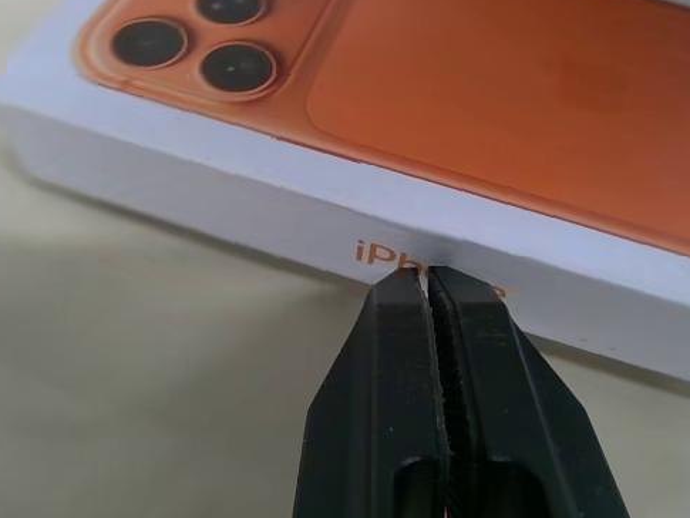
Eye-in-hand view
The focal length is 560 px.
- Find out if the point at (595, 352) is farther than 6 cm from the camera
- Yep.
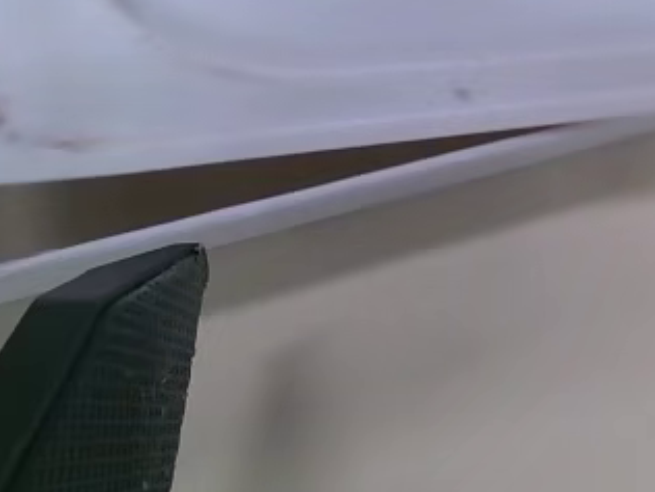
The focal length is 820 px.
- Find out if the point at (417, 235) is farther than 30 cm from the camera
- Nope.
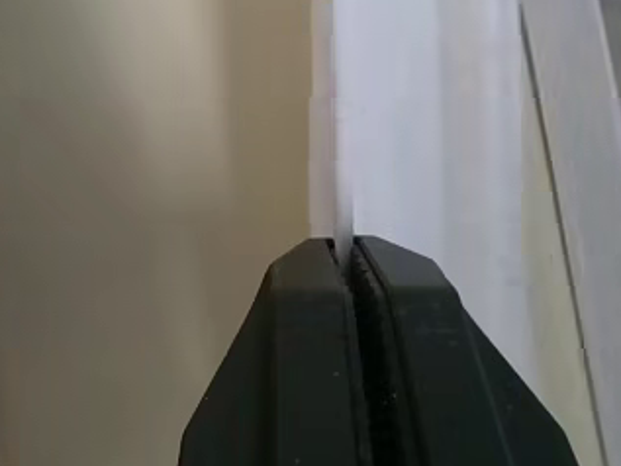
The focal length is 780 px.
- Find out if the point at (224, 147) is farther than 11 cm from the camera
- Yep.
